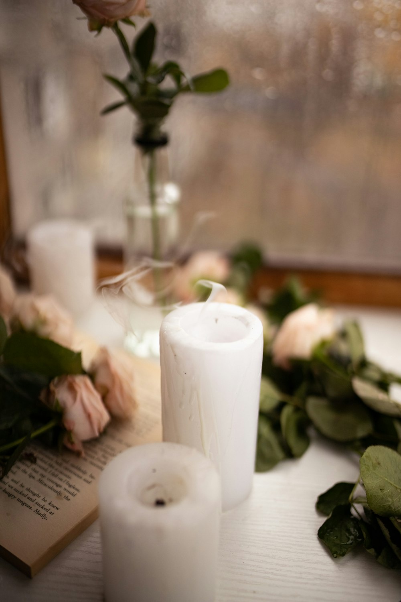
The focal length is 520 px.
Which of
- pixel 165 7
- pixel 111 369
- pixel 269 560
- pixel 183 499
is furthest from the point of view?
pixel 165 7

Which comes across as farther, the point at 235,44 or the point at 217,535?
the point at 235,44

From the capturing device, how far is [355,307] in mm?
673

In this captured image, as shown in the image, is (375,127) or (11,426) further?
(375,127)

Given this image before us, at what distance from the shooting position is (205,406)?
329mm

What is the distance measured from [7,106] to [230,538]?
53 cm

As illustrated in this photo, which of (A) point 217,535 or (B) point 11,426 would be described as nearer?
(A) point 217,535

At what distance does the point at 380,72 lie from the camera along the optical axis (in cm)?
58

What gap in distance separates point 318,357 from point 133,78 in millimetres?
297

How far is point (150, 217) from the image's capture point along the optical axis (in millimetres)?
531

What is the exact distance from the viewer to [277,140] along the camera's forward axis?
2.05 feet

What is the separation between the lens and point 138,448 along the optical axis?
0.99ft

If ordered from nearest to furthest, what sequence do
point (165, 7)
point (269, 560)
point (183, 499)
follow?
point (183, 499)
point (269, 560)
point (165, 7)

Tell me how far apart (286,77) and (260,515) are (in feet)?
1.55

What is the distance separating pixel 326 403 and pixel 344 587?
5.8 inches

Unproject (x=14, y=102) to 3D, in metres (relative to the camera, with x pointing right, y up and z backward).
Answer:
(-0.22, 0.24, -0.61)

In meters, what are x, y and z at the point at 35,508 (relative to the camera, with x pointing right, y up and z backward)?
(-0.11, -0.14, -0.35)

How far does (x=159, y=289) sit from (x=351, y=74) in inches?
12.9

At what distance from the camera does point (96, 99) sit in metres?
0.62

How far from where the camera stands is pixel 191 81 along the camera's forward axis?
449mm

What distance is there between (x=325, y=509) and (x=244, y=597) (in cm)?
9

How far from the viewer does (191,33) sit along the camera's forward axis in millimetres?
583

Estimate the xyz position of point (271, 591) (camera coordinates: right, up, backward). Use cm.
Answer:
(4, -18, -32)
